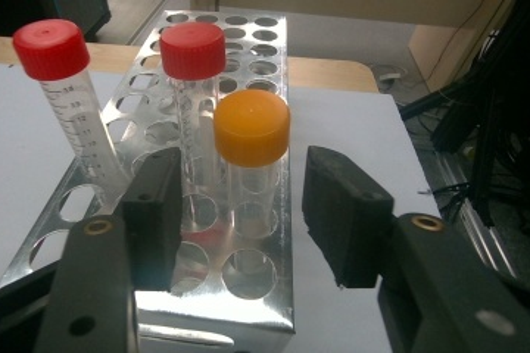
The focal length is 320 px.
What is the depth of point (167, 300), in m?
0.106
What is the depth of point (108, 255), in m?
0.064
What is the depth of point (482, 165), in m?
1.053
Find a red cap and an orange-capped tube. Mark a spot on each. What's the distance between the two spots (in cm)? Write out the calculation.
Red cap: pixel (47, 40), depth ≈ 9.8 cm
Orange-capped tube: pixel (252, 113), depth ≈ 8.4 cm
Gap across the image ≈ 6.7 cm
Depth gap = 9.8 − 8.4 = 1.4 cm
Distance = √(gap across the image² + depth gap²) = √(6.7² + 1.4²) = 6.8 cm
